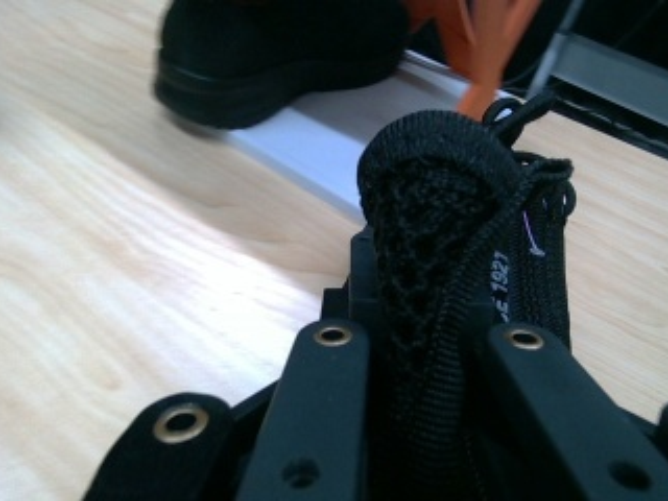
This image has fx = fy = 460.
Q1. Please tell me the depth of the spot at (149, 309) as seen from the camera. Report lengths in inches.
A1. About 10 in.

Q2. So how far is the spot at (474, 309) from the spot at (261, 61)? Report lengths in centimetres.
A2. Around 32 cm, point to point.

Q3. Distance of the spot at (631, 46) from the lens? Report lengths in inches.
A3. Estimated at 55 in.

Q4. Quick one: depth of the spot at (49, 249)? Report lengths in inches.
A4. 11 in or so.

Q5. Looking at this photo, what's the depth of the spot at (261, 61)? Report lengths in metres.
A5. Roughly 0.35 m from the viewpoint.

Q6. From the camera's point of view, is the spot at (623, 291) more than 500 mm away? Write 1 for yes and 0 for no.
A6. 0

